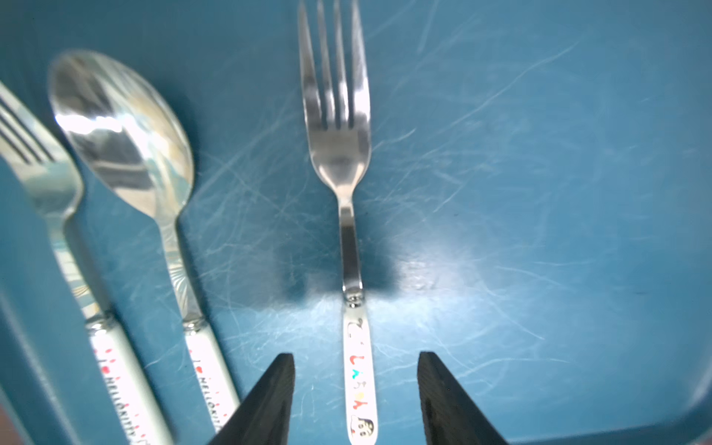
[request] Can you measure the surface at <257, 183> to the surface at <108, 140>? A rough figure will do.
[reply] approx. 4 cm
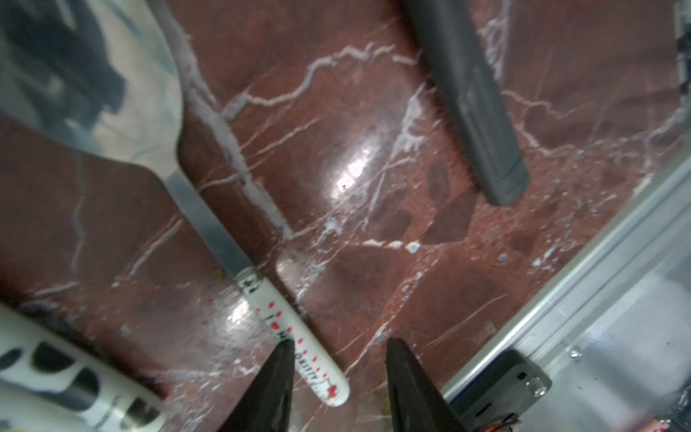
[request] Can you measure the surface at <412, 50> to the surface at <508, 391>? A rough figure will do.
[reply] approx. 22 cm
